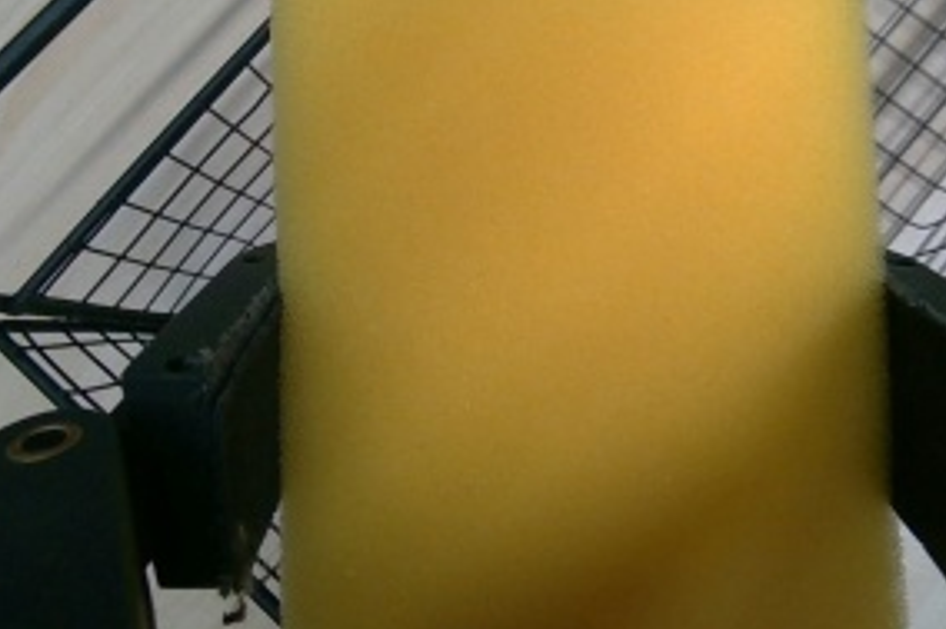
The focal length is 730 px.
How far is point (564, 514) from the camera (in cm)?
7.9
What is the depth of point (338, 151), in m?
0.08
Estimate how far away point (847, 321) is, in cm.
8.0
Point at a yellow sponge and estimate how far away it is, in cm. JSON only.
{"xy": [584, 391], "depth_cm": 7.9}
